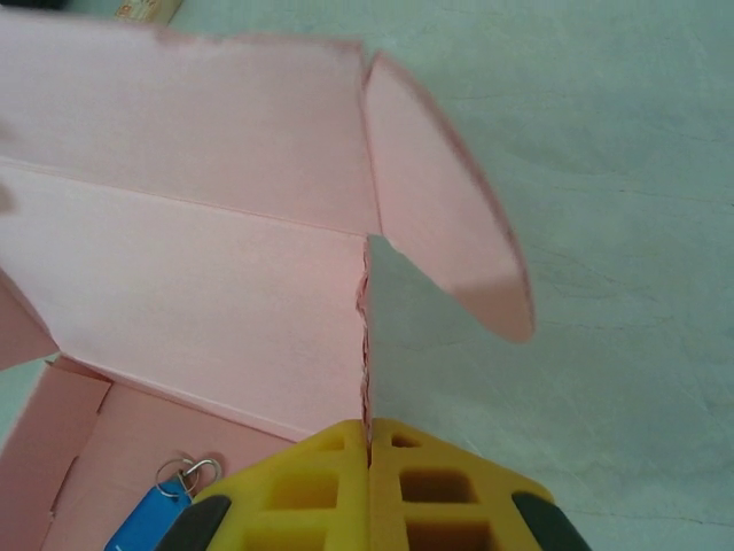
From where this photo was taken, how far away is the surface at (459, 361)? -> 0.203 m
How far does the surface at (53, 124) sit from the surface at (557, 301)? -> 0.195 m
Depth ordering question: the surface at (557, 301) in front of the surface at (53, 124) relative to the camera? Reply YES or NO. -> NO
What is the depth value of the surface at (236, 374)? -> 0.145 m
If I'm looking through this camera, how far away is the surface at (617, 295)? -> 0.202 m
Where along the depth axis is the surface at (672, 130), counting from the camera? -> 0.226 m
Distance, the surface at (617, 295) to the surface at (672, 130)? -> 0.096 m
